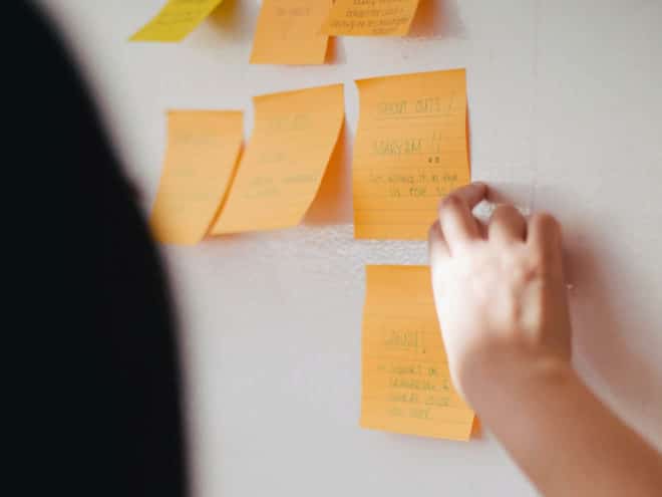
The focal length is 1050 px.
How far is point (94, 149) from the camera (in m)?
0.471
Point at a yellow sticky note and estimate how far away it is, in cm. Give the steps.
Position in the image: (407, 358)
Edge pixels: (387, 266), (423, 435)
Span in the image = √((423 - 387)² + (435 - 266)²) = 173 px
Actual span ≈ 12.9 cm
Distance from the camera = focal length × actual span / span in the image = 1050 × 12.9 / 173 = 78.3 cm
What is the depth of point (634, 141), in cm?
68.9
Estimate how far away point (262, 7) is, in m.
0.840
